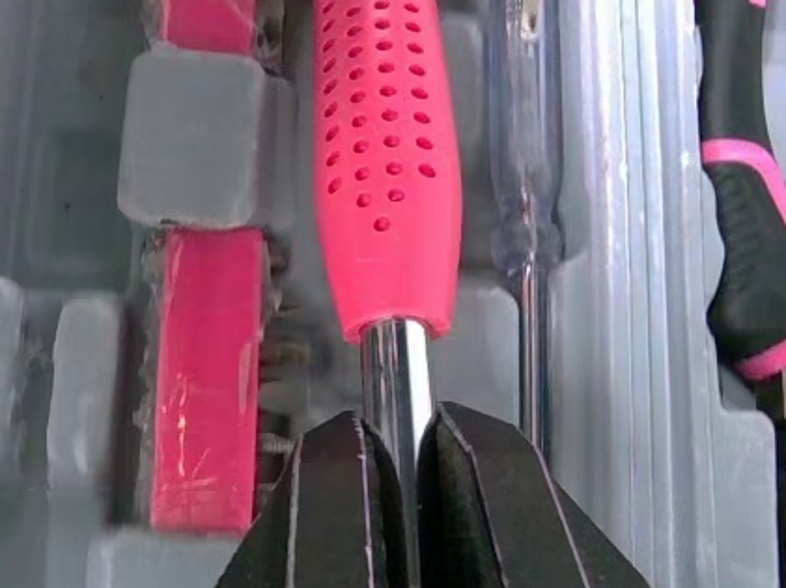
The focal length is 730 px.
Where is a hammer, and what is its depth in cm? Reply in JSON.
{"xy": [383, 129], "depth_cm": 10.7}
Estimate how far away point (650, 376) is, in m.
0.121
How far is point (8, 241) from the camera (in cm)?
12.0
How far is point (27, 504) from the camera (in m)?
0.116
